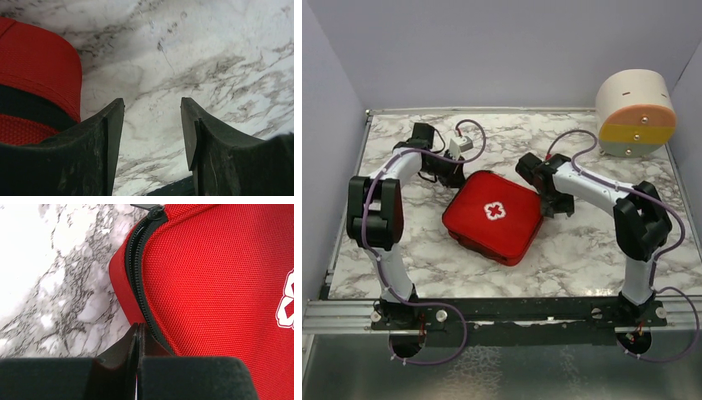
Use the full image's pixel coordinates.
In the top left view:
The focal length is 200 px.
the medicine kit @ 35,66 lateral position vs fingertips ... left by 7.0 cm
